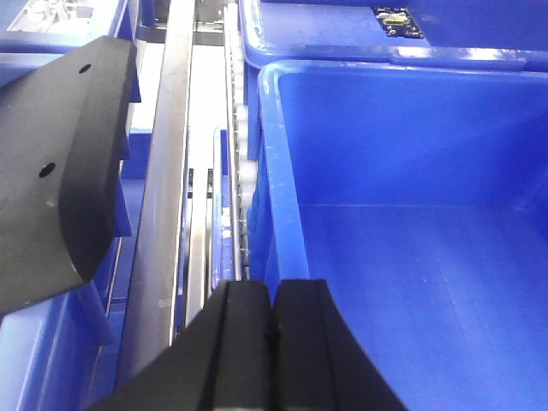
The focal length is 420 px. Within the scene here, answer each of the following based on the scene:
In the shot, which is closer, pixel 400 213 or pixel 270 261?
pixel 270 261

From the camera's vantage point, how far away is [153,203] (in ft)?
1.332

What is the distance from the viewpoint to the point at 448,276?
41.2cm

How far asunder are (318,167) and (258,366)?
1.129ft

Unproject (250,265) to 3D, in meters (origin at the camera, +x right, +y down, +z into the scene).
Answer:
(-0.013, 0.076, 0.407)

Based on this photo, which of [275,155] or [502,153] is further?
[502,153]

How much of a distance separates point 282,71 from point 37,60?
197 millimetres

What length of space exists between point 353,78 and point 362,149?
0.081 meters

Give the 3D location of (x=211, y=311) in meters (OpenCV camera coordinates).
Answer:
(-0.012, 0.029, 0.097)

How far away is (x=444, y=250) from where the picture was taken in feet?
1.425

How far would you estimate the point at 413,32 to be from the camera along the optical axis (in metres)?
0.768

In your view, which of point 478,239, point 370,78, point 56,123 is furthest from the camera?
point 478,239

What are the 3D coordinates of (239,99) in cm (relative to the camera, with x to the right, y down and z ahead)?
(-3.6, -12.6, 60.9)

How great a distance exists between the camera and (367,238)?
0.434 m

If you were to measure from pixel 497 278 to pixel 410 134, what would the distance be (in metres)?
0.167

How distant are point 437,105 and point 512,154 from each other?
0.387 ft

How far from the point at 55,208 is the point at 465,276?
369 mm

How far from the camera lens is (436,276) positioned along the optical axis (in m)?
0.411

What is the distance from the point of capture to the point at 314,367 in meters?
0.080

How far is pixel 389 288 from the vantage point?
1.300ft

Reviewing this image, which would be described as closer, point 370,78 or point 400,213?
point 370,78

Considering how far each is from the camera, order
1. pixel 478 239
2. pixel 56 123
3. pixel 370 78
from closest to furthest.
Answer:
pixel 56 123, pixel 370 78, pixel 478 239

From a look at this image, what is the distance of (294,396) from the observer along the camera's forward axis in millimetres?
73
